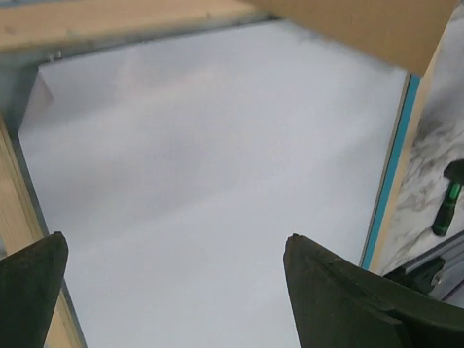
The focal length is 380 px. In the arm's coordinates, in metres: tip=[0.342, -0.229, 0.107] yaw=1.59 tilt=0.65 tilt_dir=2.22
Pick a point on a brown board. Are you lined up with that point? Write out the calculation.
Brown board: pixel (388, 8)
Spot straight below the gripper: (99, 164)
Gap right in the image ≈ 0.194 m
Gap up in the image ≈ 0.076 m
Image right, in the arm's axes = (cos(yaw), sin(yaw)) = (cos(1.59), sin(1.59)) = (-0.019, 1.000)
Image up, in the arm's axes = (-sin(yaw), cos(yaw)) = (-1.000, -0.019)
Move = gap right × image right + gap up × image up = 0.194 × (-0.019, 1.000) + 0.076 × (-1.000, -0.019) = (-0.080, 0.193) m
Target = tip + move = (0.342, -0.229) + (-0.080, 0.193) = (0.262, -0.036) m
Distance to move = √((-0.080)² + 0.193²) = 0.209 m
Lined up (within 0.02 m)? 0.209 ≥ 0.02, so no
